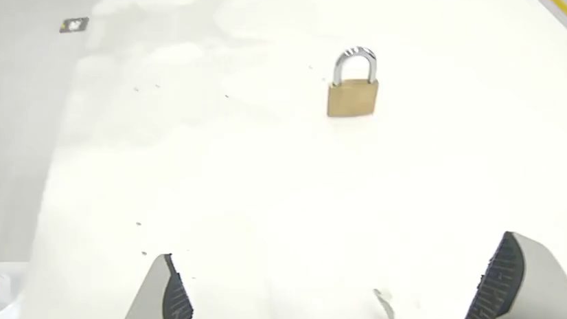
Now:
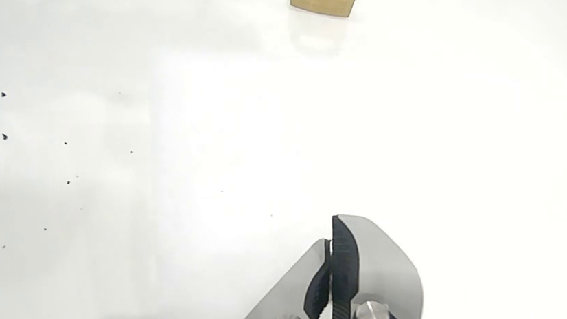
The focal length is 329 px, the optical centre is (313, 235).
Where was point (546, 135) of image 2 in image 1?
out of view
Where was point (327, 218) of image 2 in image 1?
[397, 268]
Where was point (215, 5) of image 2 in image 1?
[273, 130]
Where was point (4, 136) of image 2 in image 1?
[143, 253]
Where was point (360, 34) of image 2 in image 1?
[386, 123]
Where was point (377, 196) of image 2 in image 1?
[434, 242]
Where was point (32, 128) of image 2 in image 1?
[161, 243]
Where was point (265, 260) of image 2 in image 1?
[354, 311]
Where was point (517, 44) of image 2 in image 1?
[520, 94]
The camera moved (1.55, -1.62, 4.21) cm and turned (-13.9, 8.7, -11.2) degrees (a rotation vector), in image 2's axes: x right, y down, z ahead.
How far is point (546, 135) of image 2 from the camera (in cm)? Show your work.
Same point in image 1: out of view, so can't triangulate
Estimated depth ≈ 26.2 cm
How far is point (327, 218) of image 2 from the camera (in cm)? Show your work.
Same point in image 1: (397, 268)
Lens distortion: small
Corrected for the turn = (397, 268) rotated by (13.9, -8.7, 11.2) degrees = (345, 199)
Parallax in y = 199 − 218 = -19 px
Pixels from centre = 199 − 235 = -36 px
Depth = (focal length × move down − pixels from centre × move ahead) / parallax = (329 × (-1.62) − (-36) × 4.21) / (-19) = (-532.98 − (-151.56)) / (-19) = -381.42 / (-19) = 20.1 cm
